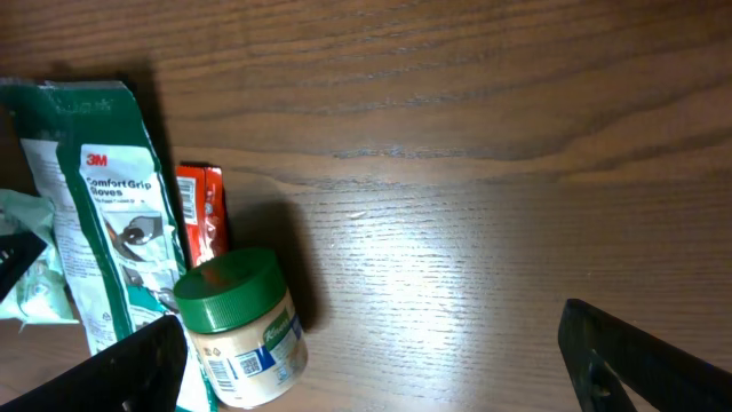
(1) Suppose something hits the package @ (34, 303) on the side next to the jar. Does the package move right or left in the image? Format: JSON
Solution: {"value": "left"}
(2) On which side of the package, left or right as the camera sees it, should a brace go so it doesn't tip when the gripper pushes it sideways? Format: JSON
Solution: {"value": "left"}
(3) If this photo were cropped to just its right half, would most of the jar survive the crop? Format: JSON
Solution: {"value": "no"}
